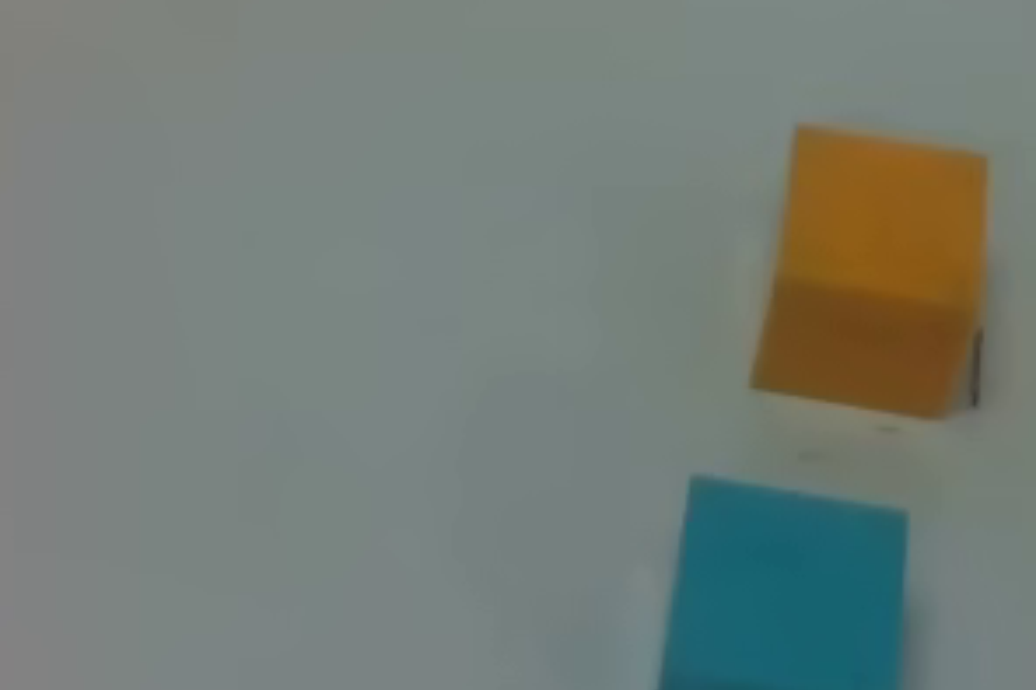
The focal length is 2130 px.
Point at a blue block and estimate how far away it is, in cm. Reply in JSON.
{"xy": [775, 635], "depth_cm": 36.1}
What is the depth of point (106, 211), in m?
0.441
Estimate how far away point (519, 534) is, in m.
0.407
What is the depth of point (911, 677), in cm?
39.9
